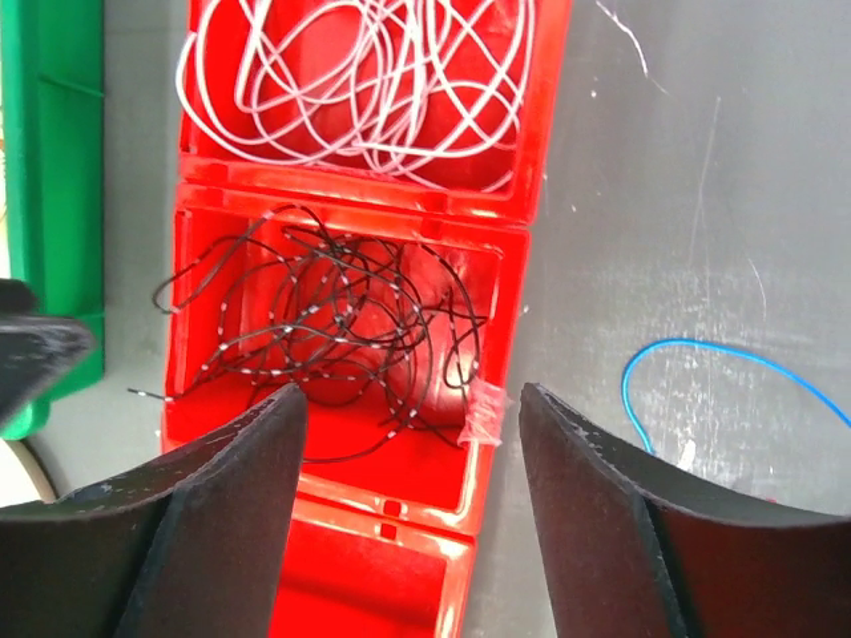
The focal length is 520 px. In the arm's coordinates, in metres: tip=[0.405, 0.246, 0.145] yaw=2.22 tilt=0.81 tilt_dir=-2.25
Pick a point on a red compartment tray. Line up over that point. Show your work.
Red compartment tray: at (423, 481)
Spot straight below the gripper: (472, 342)
Offset right in the image ≈ -0.013 m
Offset up in the image ≈ -0.053 m
Image right, in the arm's axes = (cos(yaw), sin(yaw)) = (cos(2.22), sin(2.22)) = (-0.605, 0.797)
Image up, in the arm's axes = (-sin(yaw), cos(yaw)) = (-0.797, -0.605)
Move = offset right × image right + offset up × image up = -0.013 × (-0.605, 0.797) + (-0.053) × (-0.797, -0.605) = (0.050, 0.022) m
New position = tip + move = (0.405, 0.246) + (0.050, 0.022) = (0.455, 0.268) m
Length of the move = √(0.050² + 0.022²) = 0.055 m
Lined up before the move (within 0.02 m)? 0.055 ≥ 0.02, so no
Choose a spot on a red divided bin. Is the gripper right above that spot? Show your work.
Red divided bin: at (362, 574)
Spot straight below the gripper: (472, 342)
Offset right in the image ≈ -0.062 m
Offset up in the image ≈ -0.138 m
Image right, in the arm's axes = (cos(yaw), sin(yaw)) = (cos(2.22), sin(2.22)) = (-0.605, 0.797)
Image up, in the arm's axes = (-sin(yaw), cos(yaw)) = (-0.797, -0.605)
Move = offset right × image right + offset up × image up = -0.062 × (-0.605, 0.797) + (-0.138) × (-0.797, -0.605) = (0.147, 0.034) m
New position = tip + move = (0.405, 0.246) + (0.147, 0.034) = (0.552, 0.280) m
Length of the move = √(0.147² + 0.034²) = 0.151 m
Lined up (within 0.02 m)? 0.151 ≥ 0.02, so no
